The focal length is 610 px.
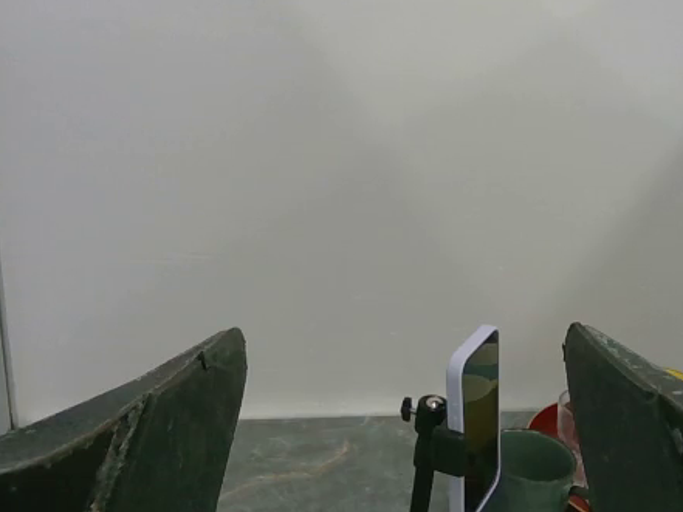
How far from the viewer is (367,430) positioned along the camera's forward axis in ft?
2.48

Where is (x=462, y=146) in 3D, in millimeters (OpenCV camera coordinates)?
(150, -136, 742)

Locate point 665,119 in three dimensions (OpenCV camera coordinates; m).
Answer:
(0.427, -0.181, 0.761)

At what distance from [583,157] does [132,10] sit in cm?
55.5

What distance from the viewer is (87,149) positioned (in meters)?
0.70

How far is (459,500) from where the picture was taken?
0.44 metres

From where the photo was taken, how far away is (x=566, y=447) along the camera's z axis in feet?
1.92

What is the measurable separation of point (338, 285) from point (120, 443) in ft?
2.26

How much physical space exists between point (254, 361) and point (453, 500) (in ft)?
1.30

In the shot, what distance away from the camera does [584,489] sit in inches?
21.05

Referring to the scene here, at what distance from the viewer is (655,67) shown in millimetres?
740

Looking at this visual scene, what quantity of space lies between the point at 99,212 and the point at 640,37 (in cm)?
68.4

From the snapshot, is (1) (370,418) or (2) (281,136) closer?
(2) (281,136)

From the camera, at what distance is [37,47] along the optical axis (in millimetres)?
666

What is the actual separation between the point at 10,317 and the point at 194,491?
0.72 metres

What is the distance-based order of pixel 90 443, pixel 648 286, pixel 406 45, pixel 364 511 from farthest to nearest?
pixel 648 286 → pixel 406 45 → pixel 364 511 → pixel 90 443

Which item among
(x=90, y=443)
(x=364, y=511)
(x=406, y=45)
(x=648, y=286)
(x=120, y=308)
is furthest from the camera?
(x=648, y=286)

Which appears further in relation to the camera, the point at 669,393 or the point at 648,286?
the point at 648,286

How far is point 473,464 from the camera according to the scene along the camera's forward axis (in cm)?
44.2

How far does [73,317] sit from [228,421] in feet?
2.22

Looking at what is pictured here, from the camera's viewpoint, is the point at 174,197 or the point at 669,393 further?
the point at 174,197

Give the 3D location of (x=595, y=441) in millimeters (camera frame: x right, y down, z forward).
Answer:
(52, 38, 119)

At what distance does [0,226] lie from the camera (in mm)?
712
